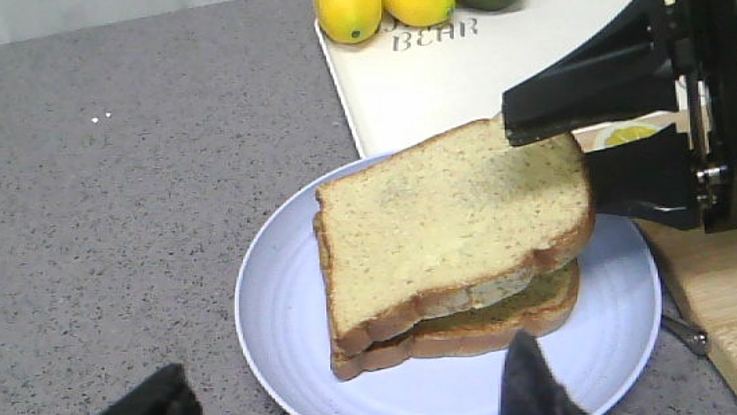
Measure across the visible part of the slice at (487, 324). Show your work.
Physical size ≈ 13.2 cm
Edges: (343, 379), (578, 290)
Size in pixels = √((578 − 343)² + (379 − 290)²) = 251 px
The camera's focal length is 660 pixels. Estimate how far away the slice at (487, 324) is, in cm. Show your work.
Depth = focal length × physical size ÷ size in pixels = 660 × 13.2 ÷ 251 = 34.7 cm
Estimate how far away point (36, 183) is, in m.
0.510
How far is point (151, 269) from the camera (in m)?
0.429
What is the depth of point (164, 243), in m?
0.445
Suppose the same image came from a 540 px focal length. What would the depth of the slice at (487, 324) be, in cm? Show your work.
Depth = focal length × physical size ÷ size in pixels = 540 × 13.2 ÷ 251 = 28.4 cm
